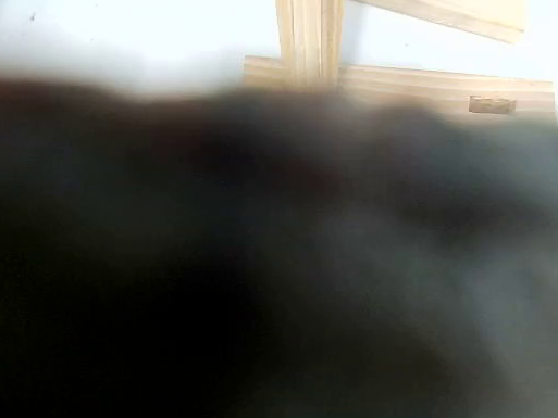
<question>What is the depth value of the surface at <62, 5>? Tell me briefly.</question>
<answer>It's about 27.8 centimetres away.</answer>
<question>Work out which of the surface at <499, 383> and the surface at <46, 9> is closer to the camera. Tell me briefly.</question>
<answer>Closer: the surface at <499, 383></answer>
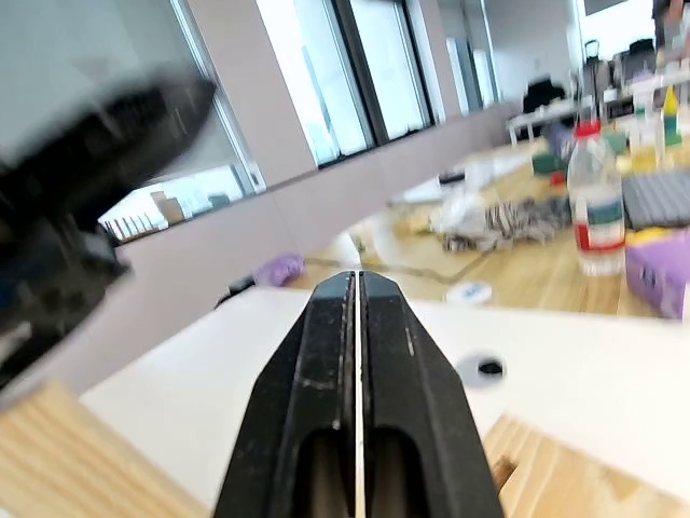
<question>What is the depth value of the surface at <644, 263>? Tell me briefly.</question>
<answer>It's about 38.6 centimetres away.</answer>
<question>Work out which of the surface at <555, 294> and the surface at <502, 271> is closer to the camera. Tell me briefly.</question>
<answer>Closer: the surface at <555, 294></answer>
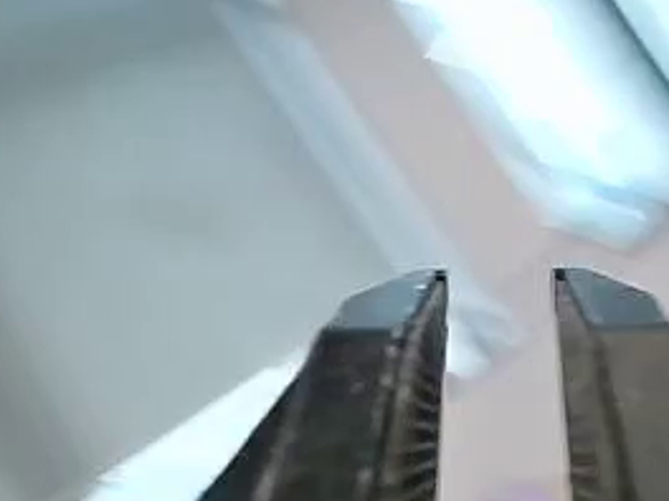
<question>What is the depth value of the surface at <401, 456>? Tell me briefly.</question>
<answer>It's about 6.7 centimetres away.</answer>
